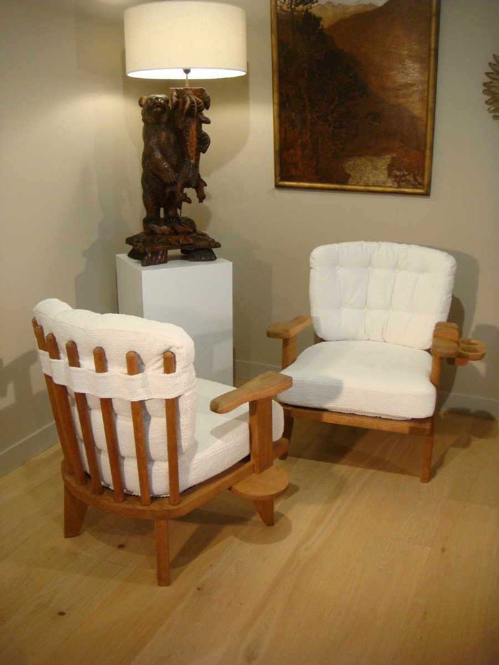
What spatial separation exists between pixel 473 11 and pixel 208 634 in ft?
8.90

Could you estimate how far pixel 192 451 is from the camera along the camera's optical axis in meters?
2.04

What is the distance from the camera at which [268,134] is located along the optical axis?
341 cm

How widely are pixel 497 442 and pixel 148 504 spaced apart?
1801 millimetres

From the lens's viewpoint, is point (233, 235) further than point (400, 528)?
Yes

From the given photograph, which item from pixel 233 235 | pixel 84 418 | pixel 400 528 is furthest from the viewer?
pixel 233 235

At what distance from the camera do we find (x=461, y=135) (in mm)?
3016

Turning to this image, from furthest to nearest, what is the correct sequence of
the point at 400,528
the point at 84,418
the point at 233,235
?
the point at 233,235 > the point at 400,528 > the point at 84,418

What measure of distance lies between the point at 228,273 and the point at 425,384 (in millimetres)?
1083

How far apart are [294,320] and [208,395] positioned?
790mm

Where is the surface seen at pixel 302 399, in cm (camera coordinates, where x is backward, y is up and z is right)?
(-271, -28, 22)

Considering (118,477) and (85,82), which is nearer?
(118,477)

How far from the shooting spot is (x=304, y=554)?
2.25 meters

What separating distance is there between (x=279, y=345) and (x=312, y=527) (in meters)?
1.48

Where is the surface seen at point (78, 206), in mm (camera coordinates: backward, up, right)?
(-3055, 592, -802)

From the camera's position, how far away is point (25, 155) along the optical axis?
2.71 metres

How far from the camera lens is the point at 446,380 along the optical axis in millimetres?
3363

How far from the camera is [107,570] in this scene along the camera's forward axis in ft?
7.13

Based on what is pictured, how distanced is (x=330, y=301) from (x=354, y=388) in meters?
0.59

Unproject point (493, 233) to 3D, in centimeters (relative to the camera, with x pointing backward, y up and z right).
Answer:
(-307, 47, 115)

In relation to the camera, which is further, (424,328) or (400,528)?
(424,328)

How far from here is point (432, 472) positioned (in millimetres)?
2787

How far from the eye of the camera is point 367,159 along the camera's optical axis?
10.5ft
